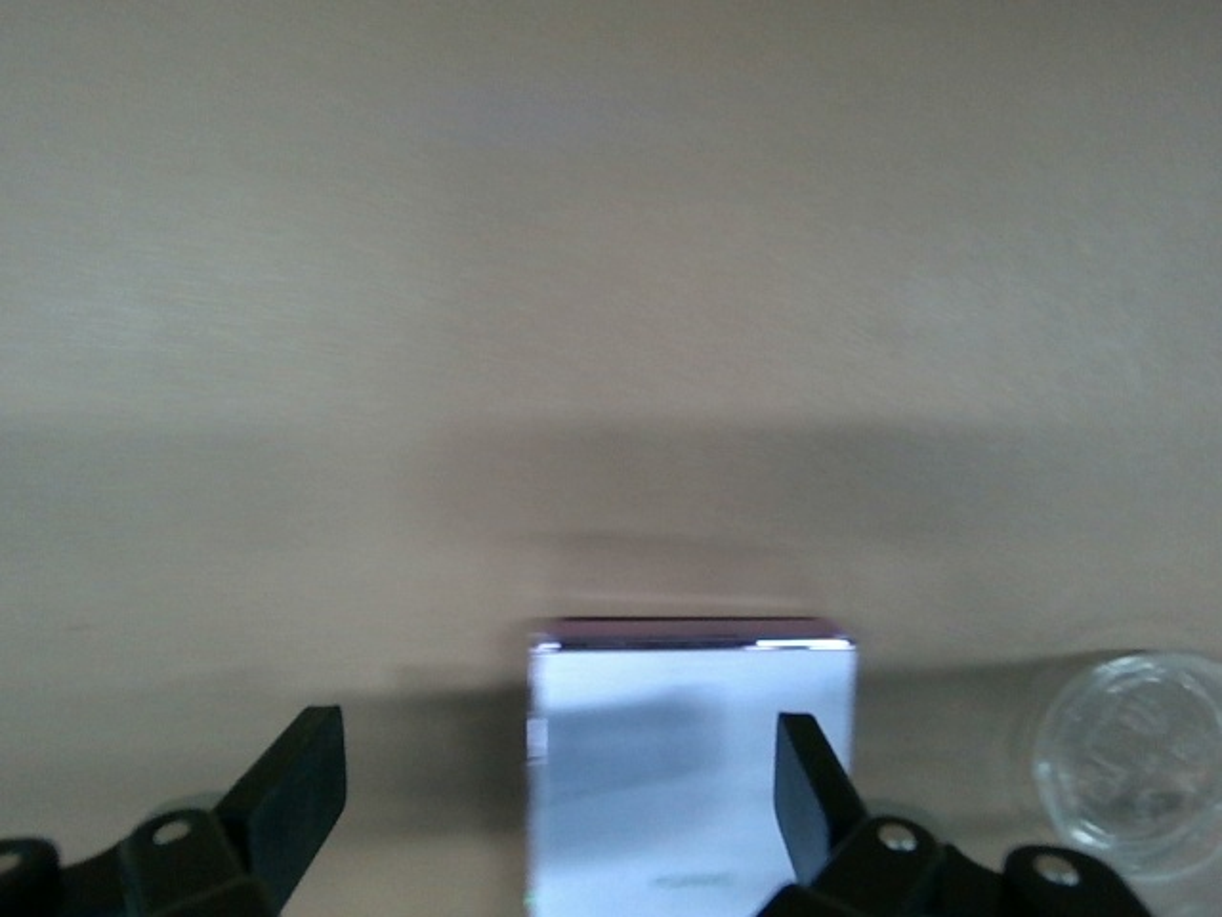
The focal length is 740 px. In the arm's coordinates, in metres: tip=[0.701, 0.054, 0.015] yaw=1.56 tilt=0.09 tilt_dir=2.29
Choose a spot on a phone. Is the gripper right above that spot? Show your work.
Phone: at (688, 767)
Going straight down, the gripper lands at: (566, 719)
Error right in the picture ~ 0.029 m
Error up in the picture ~ -0.014 m
Picture right, in the arm's axes = (cos(yaw), sin(yaw)) = (cos(1.56), sin(1.56)) = (0.011, 1.000)
Picture up, in the arm's axes = (-sin(yaw), cos(yaw)) = (-1.000, 0.011)
Move = error right * picture right + error up * picture up = 0.029 * (0.011, 1.000) + (-0.014) * (-1.000, 0.011) = (0.014, 0.029) m
Goal = tip + move = (0.701, 0.054) + (0.014, 0.029) = (0.715, 0.083) m
Length of the move = sqrt(0.014**2 + 0.029**2) = 0.032 m
Lined up (within 0.02 m)? 0.032 >= 0.02, so no
